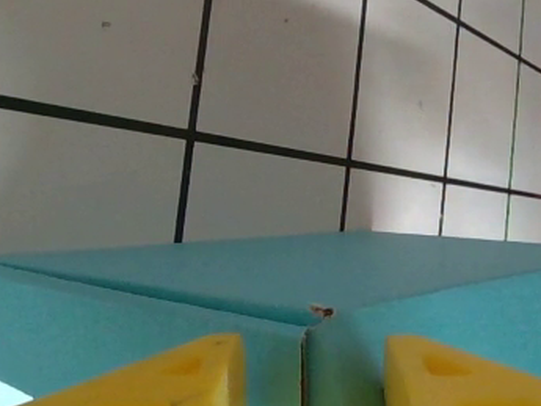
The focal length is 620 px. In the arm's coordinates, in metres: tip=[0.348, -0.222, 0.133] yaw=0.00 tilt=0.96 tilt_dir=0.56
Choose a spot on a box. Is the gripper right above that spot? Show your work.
Box: pixel (319, 300)
Where the gripper would land: (309, 364)
Offset right in the picture ≈ 0.013 m
Offset up in the picture ≈ 0.006 m
Picture right, in the arm's axes = (cos(yaw), sin(yaw)) = (cos(0.00), sin(0.00)) = (1.000, 0.000)
Picture up, in the arm's axes = (-sin(yaw), cos(yaw)) = (0.000, 1.000)
Move = offset right × picture right + offset up × picture up = 0.013 × (1.000, 0.000) + 0.006 × (0.000, 1.000) = (0.013, 0.006) m
New position = tip + move = (0.348, -0.222) + (0.013, 0.006) = (0.361, -0.216) m
Length of the move = √(0.013² + 0.006²) = 0.014 m
Lined up (within 0.02 m)? 0.014 < 0.02, so yes
